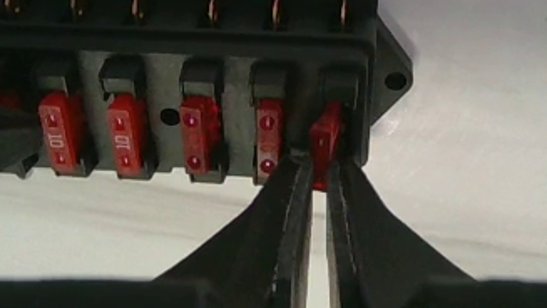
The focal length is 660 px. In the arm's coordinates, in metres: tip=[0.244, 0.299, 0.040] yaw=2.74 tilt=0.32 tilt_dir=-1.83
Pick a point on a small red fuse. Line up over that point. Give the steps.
Small red fuse: pixel (328, 126)
Where the gripper would land: (316, 90)
Error right in the picture: about 0.006 m
Error up in the picture: about 0.014 m (as if seen from straight overhead; perspective puts the point's pixel below the landing spot)
Picture right, in the arm's axes = (cos(yaw), sin(yaw)) = (cos(2.74), sin(2.74)) = (-0.920, 0.391)
Picture up, in the arm's axes = (-sin(yaw), cos(yaw)) = (-0.391, -0.920)
Move = error right * picture right + error up * picture up = 0.006 * (-0.920, 0.391) + 0.014 * (-0.391, -0.920) = (-0.011, -0.011) m
New position = tip + move = (0.244, 0.299) + (-0.011, -0.011) = (0.233, 0.288) m
Distance to move = sqrt((-0.011)^2 + (-0.011)^2) = 0.016 m
Lined up already (within 0.02 m)? 0.016 < 0.02, so yes
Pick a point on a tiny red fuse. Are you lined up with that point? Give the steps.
Tiny red fuse: pixel (127, 111)
Where the gripper would land: (316, 90)
Error right in the picture: about -0.037 m
Error up in the picture: about 0.016 m (as if seen from straight overhead; perspective puts the point's pixel below the landing spot)
Picture right, in the arm's axes = (cos(yaw), sin(yaw)) = (cos(2.74), sin(2.74)) = (-0.920, 0.391)
Picture up, in the arm's axes = (-sin(yaw), cos(yaw)) = (-0.391, -0.920)
Move = error right * picture right + error up * picture up = -0.037 * (-0.920, 0.391) + 0.016 * (-0.391, -0.920) = (0.028, -0.029) m
New position = tip + move = (0.244, 0.299) + (0.028, -0.029) = (0.272, 0.270) m
Distance to move = sqrt(0.028^2 + (-0.029)^2) = 0.040 m
Lined up (within 0.02 m)? 0.040 >= 0.02, so no
